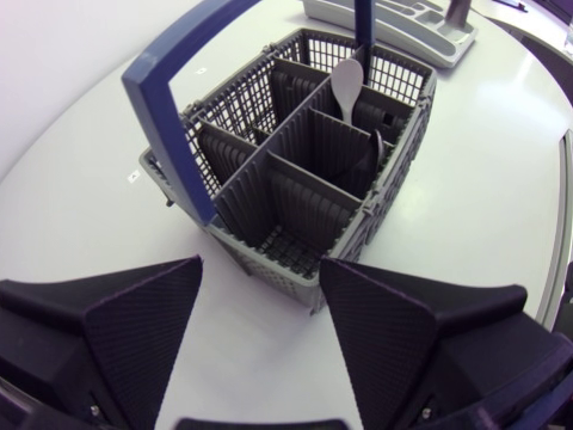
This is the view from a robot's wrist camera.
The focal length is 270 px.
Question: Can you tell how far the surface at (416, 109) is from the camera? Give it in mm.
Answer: 171 millimetres

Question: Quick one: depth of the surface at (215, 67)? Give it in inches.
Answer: 16.4 inches

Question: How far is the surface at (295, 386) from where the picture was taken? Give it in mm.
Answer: 200 millimetres

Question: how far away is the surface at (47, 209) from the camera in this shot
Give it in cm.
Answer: 31.0 centimetres

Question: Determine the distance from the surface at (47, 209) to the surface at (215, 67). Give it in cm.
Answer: 38.3 centimetres

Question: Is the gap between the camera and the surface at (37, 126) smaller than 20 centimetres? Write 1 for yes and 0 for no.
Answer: 0

